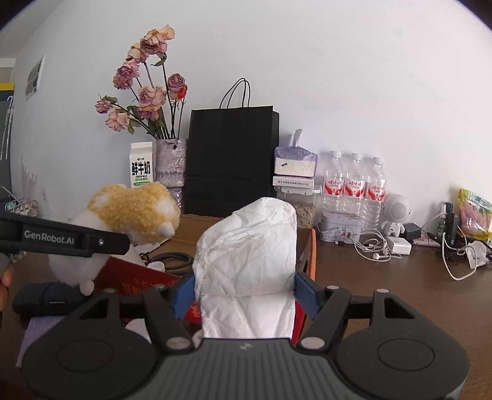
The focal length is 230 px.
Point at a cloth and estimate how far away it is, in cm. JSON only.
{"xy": [245, 258], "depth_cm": 13.5}
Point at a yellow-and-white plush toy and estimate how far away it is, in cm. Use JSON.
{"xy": [144, 213], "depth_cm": 17.5}
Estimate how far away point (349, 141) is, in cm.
58.3
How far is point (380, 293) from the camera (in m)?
0.080
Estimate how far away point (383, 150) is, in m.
0.557
